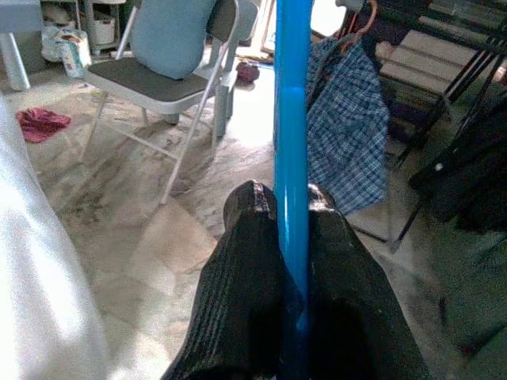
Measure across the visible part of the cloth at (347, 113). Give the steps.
Actual span ≈ 34.8 cm
Endpoints: (345, 56), (351, 211)
Span in pixels = √((351 − 345)² + (211 − 56)²) = 155 px
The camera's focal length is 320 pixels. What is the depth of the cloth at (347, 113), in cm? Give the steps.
Depth = focal length × actual span / span in pixels = 320 × 34.8 / 155 = 71.8 cm
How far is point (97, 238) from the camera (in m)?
1.001
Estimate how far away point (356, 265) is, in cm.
6.3
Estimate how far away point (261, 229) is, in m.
0.069
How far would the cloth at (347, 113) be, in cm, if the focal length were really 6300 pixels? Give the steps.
Depth = focal length × actual span / span in pixels = 6300 × 34.8 / 155 = 1414.5 cm
